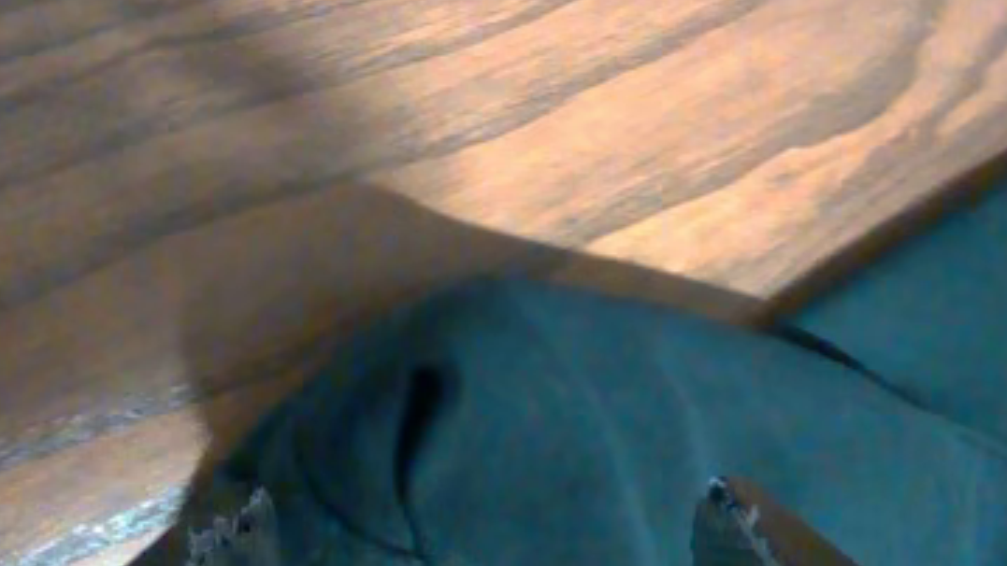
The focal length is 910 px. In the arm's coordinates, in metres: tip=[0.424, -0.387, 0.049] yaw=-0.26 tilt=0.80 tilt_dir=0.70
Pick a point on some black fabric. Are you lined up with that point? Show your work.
Black fabric: pixel (932, 427)
Where the gripper would land if it went straight down: (356, 487)
Gap right in the picture ≈ 0.129 m
Gap up in the picture ≈ 0.003 m
Picture right, in the arm's axes = (cos(yaw), sin(yaw)) = (cos(-0.26), sin(-0.26)) = (0.966, -0.257)
Picture up, in the arm's axes = (-sin(yaw), cos(yaw)) = (0.257, 0.966)
Move = gap right × picture right + gap up × picture up = 0.129 × (0.966, -0.257) + 0.003 × (0.257, 0.966) = (0.125, -0.030) m
Goal = tip + move = (0.424, -0.387) + (0.125, -0.030) = (0.549, -0.417) m
Length of the move = √(0.125² + (-0.030)²) = 0.129 m
Lined up (within 0.02 m)? 0.129 ≥ 0.02, so no
